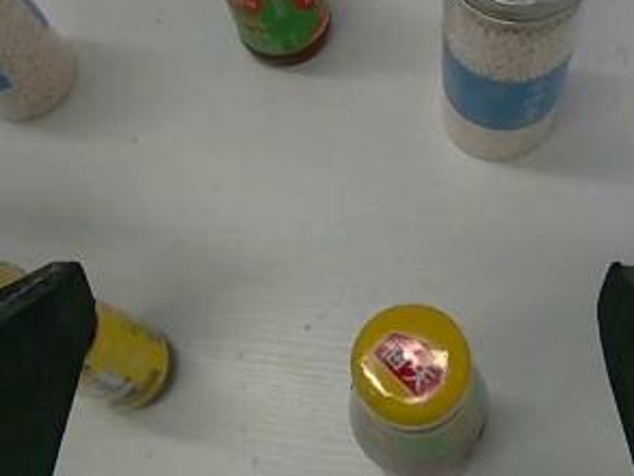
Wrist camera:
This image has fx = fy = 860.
- How far does the spot at pixel 161,195 lie from the point of view of this shot? No need to be exact.
- Approximately 0.46 meters.
- Depth reading at the spot at pixel 563,61? No need to be exact.
- 0.36 meters from the camera.
- the depth at the spot at pixel 457,150? No need to be exact.
- Its depth is about 0.45 meters.
- What distance is the spot at pixel 18,364 from the camera at? No need to be exact.
- About 0.12 meters.
- Tell me how far it is between the spot at pixel 18,364 and the spot at pixel 161,195. No need to be exact.
- 0.34 meters
- Looking at this photo, what's the depth of the spot at pixel 550,466? No need to be exact.
- Roughly 0.39 meters.
